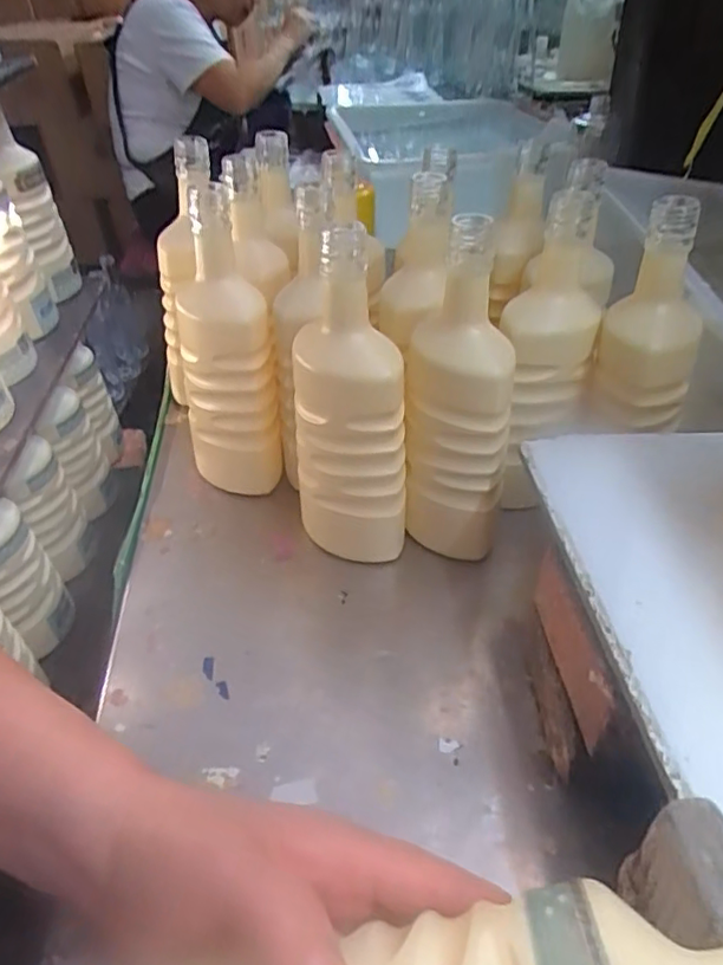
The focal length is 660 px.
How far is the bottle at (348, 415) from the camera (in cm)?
48.6
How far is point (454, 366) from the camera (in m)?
0.460
